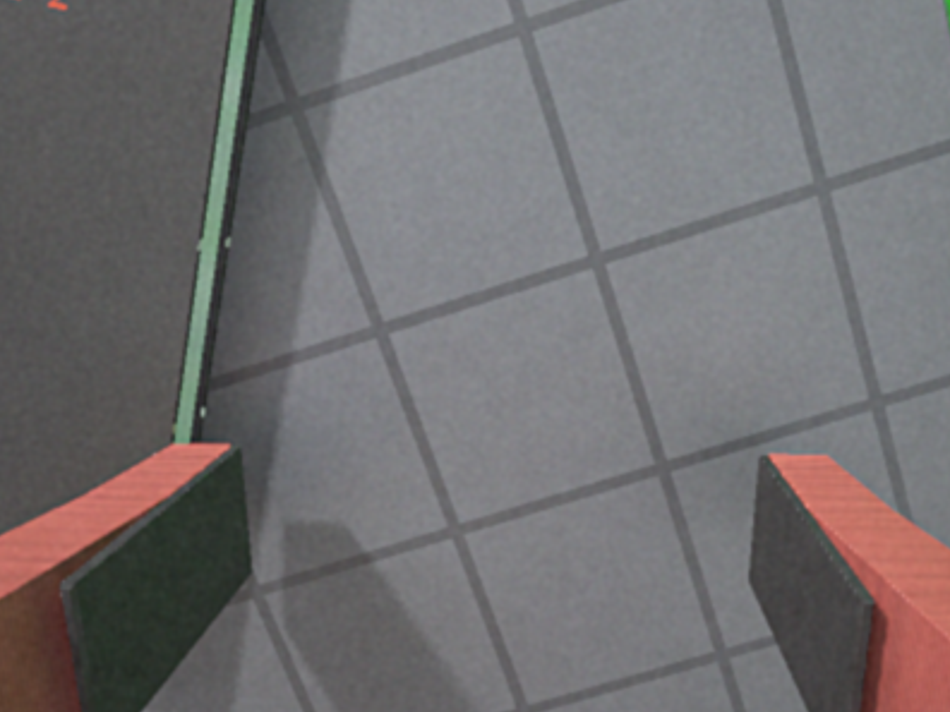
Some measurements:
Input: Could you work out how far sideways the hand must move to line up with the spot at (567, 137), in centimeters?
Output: 1.1 cm to the right
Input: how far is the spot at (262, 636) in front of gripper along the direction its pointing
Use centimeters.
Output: 0.9 cm
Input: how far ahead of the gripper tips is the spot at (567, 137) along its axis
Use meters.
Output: 0.013 m
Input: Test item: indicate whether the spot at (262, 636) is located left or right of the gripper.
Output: left
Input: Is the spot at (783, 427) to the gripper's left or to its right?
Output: right
